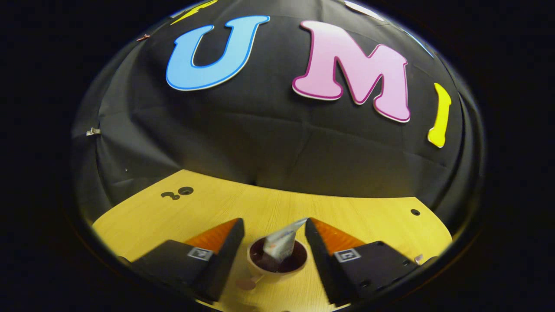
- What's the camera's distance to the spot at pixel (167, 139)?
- 38.7cm
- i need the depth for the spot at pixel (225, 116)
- 32.7cm
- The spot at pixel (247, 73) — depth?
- 26.1cm
